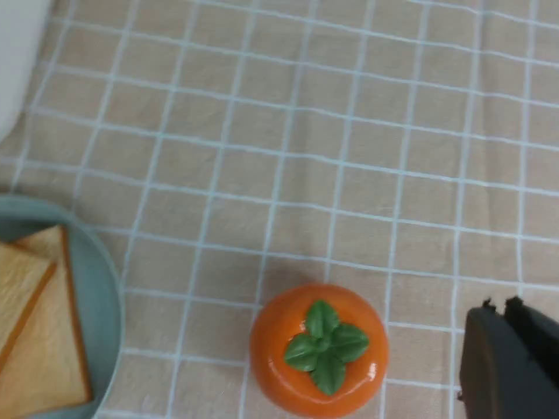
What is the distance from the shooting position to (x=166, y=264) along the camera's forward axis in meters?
0.38

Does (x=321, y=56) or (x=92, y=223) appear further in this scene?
(x=321, y=56)

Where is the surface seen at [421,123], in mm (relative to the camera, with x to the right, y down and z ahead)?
(113, -69, 422)

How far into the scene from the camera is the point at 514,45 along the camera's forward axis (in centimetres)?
44.6

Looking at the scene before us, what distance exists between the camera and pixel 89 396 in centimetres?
33.9

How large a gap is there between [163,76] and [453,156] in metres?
0.24

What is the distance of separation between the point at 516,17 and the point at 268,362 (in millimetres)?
359

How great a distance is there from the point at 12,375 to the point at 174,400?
0.10 metres

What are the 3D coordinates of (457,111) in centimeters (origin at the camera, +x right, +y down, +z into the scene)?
(14.4, -7.9, 42.6)

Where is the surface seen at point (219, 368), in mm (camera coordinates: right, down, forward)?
(-41, 108, 359)

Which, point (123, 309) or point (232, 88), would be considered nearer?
point (123, 309)

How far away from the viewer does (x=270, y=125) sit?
417 millimetres

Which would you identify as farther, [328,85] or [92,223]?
[328,85]

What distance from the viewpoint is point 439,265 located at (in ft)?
1.27

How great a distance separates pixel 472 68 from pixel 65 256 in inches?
13.70

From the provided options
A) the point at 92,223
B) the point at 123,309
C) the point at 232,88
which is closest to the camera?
the point at 123,309

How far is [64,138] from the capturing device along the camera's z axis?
15.99 inches

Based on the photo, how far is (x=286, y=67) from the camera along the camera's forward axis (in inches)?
17.03

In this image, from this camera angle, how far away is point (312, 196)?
400mm

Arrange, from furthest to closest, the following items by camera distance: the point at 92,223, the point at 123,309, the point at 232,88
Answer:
1. the point at 232,88
2. the point at 92,223
3. the point at 123,309

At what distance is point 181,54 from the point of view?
0.43 meters

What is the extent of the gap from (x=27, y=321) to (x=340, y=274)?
0.699ft

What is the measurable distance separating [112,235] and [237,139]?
118mm
